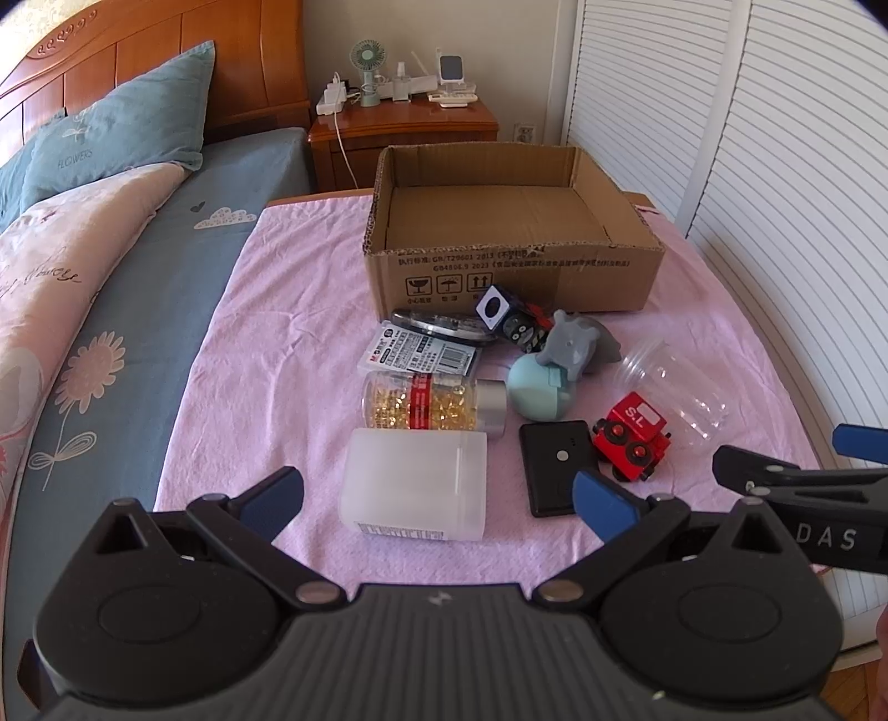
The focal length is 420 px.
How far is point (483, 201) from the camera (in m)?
0.47
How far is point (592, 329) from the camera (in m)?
0.27
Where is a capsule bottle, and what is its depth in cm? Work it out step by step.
Position in the image: (427, 400)
Edges: (363, 397), (506, 408)
Span in pixels = √((506 - 363)² + (408 - 397)²) = 143 px
Physical span ≈ 9.0 cm
Depth = focal length · physical span / span in pixels = 420 · 9.0 / 143 = 26.4 cm
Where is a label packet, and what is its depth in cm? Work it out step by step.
Position in the image: (419, 354)
Edges: (370, 343), (470, 373)
Span in pixels = √((470 - 370)² + (373 - 343)²) = 104 px
Physical span ≈ 8.4 cm
Depth = focal length · physical span / span in pixels = 420 · 8.4 / 104 = 33.9 cm
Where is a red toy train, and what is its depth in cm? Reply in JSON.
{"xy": [634, 441], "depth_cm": 25.5}
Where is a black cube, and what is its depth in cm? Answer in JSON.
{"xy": [497, 309], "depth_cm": 32.4}
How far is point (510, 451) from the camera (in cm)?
28.0
